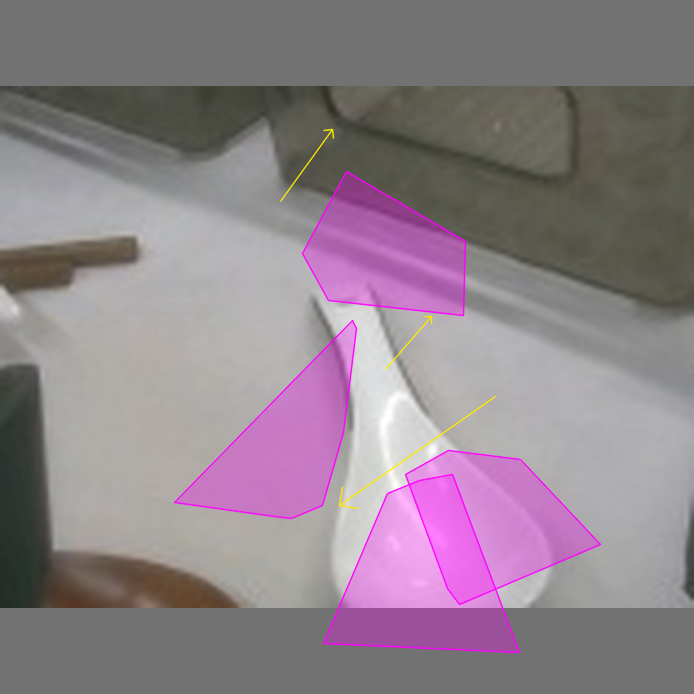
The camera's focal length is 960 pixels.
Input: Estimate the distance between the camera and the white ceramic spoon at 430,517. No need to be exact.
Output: 0.20m
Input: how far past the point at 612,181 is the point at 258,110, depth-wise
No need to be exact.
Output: 0.12m
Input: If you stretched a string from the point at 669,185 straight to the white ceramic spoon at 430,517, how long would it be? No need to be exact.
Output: 0.10m
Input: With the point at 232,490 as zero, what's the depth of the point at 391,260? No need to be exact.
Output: 0.06m
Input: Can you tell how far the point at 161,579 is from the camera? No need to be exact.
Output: 0.20m
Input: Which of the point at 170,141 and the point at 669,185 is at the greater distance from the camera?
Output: The point at 170,141
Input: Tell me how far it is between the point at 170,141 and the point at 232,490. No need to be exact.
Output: 0.18m
